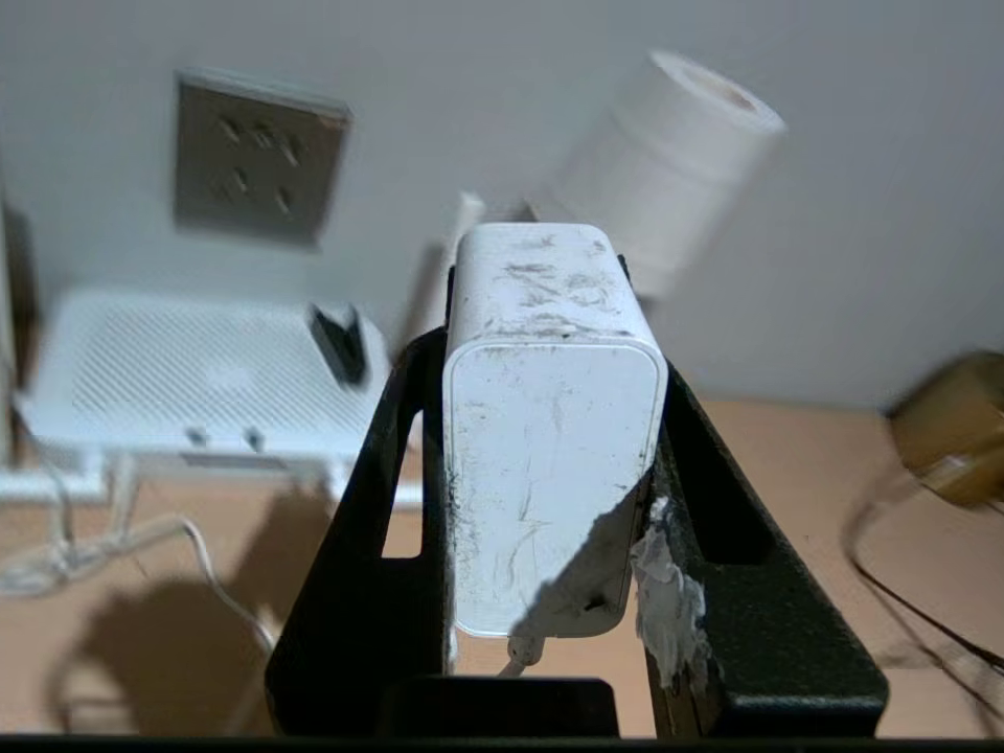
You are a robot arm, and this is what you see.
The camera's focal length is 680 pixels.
How wide does the socket located at <259, 158> measure (mm)? A rough figure will do. Leave out the unit. Answer: 86
I'd like the distance from the camera to the scuffed white block located at <552, 417>. Use mm. A rough figure will do. Leave out the unit. Answer: 94
i need the depth for the socket located at <259, 158>
Use mm. A rough figure will do. Leave out the unit. Answer: 368
